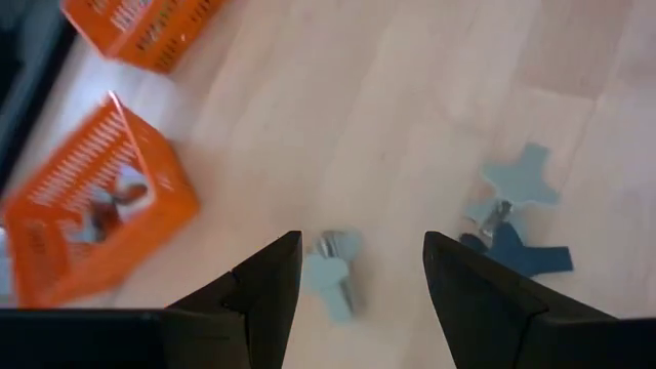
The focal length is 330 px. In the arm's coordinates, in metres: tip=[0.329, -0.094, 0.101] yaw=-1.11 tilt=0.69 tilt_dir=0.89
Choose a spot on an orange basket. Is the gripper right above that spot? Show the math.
Orange basket: at (39, 221)
Where the gripper would land: (405, 262)
Offset right in the picture ≈ -0.314 m
Offset up in the picture ≈ 0.038 m
Picture right, in the arm's axes = (cos(yaw), sin(yaw)) = (cos(-1.11), sin(-1.11)) = (0.445, -0.896)
Picture up, in the arm's axes = (-sin(yaw), cos(yaw)) = (0.896, 0.445)
Move = offset right × picture right + offset up × picture up = -0.314 × (0.445, -0.896) + 0.038 × (0.896, 0.445) = (-0.106, 0.298) m
Target = tip + move = (0.329, -0.094) + (-0.106, 0.298) = (0.223, 0.204) m
Distance to move = √((-0.106)² + 0.298²) = 0.316 m
Lined up (within 0.02 m)? 0.316 ≥ 0.02, so no
